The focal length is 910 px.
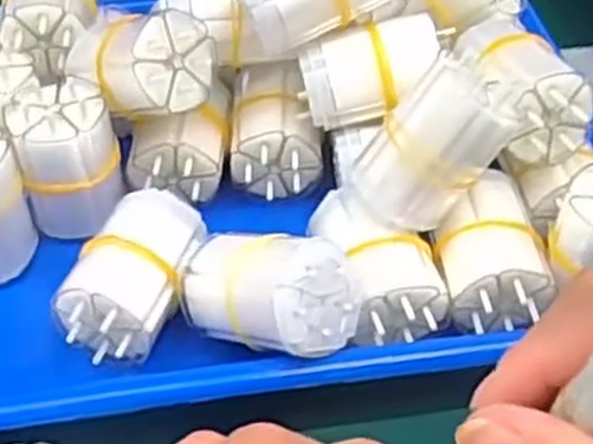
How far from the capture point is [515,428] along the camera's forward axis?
0.677ft

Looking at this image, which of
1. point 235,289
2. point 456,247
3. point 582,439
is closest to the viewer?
point 582,439

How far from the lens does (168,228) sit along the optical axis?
0.348 metres

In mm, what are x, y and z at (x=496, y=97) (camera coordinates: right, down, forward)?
(69, -43, 315)

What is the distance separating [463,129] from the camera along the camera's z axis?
1.017ft

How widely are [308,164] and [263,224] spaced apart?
3.6 cm

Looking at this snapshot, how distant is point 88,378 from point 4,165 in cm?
8.4

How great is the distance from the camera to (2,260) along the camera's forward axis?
0.358 m

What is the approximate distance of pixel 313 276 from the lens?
300 millimetres

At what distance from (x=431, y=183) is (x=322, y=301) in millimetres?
60

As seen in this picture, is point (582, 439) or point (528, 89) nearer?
point (582, 439)

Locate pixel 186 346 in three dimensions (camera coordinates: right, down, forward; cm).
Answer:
(-4.1, 4.6, 33.9)

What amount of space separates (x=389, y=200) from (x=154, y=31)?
10.9 centimetres

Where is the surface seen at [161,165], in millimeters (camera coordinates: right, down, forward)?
(-55, -23, 373)

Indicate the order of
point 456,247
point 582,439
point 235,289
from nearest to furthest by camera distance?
point 582,439, point 235,289, point 456,247

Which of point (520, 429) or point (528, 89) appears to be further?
point (528, 89)

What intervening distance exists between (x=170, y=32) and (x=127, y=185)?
71 millimetres

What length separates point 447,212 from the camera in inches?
13.72

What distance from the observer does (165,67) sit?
13.69 inches

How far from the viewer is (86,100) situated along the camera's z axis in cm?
35.2

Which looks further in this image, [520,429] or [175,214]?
[175,214]

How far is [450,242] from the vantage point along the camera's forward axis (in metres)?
0.342
